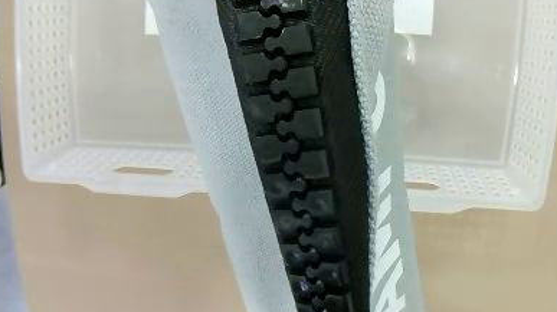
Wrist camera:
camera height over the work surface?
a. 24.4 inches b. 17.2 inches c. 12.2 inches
b. 17.2 inches
